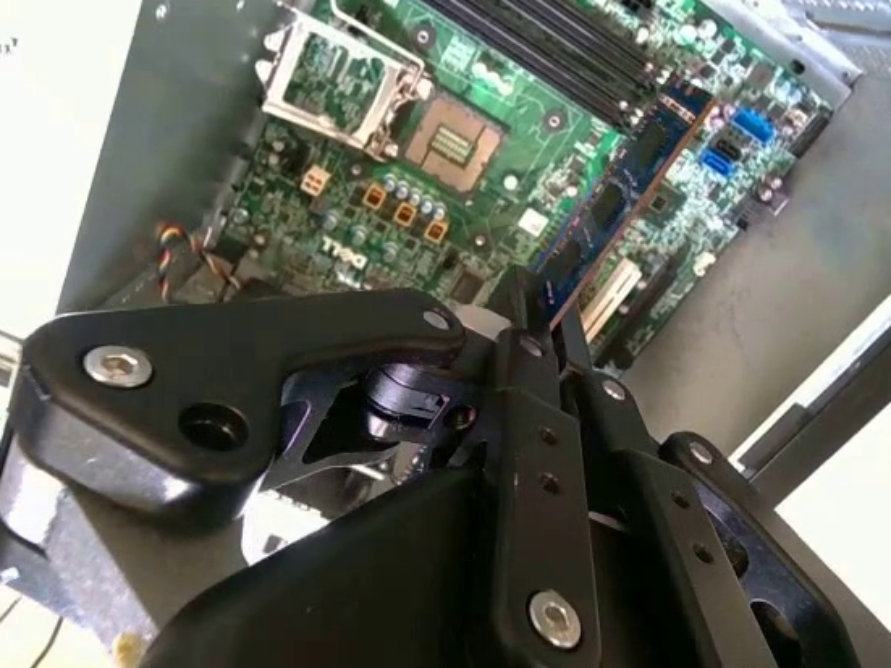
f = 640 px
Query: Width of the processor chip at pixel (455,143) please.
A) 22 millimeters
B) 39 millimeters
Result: B) 39 millimeters
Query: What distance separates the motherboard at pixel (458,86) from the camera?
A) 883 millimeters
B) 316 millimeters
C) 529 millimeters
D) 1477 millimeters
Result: B) 316 millimeters
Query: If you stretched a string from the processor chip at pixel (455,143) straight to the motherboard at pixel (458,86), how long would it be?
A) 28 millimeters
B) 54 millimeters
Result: A) 28 millimeters
